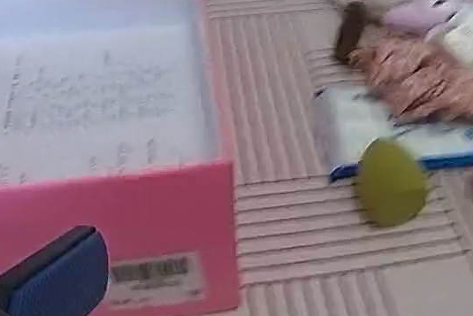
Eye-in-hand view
Operator: On a centred gripper, which side is a bumper pad against the green sponge least needed, right or left?
A) left B) right
Robot: A
Operator: If the left and right halves of the photo were swapped, would the green sponge end up in the left half?
A) yes B) no
Robot: A
Operator: If you ran np.flipud on the photo, which side would the pink box seen at (35,87) appear on, left or right?
A) right B) left
Robot: B
Operator: Because of the pink box seen at (35,87), which side of the frame is the safe lane, right or left?
A) left B) right
Robot: B
